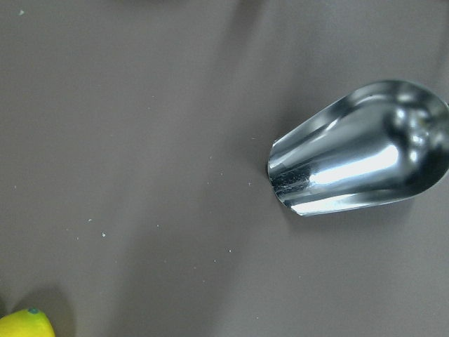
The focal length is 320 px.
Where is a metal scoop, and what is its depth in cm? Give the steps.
Location: (373, 149)
Edge pixels: (350, 93), (369, 205)
Apparent size = sqrt((369 - 350)^2 + (205 - 93)^2) = 114 px
True size: about 9.7 cm
Depth = focal length * true size / apparent size = 320 * 9.7 / 114 = 27.2 cm
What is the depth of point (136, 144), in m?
0.312
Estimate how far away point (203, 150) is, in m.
0.307
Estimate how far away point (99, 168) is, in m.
0.311
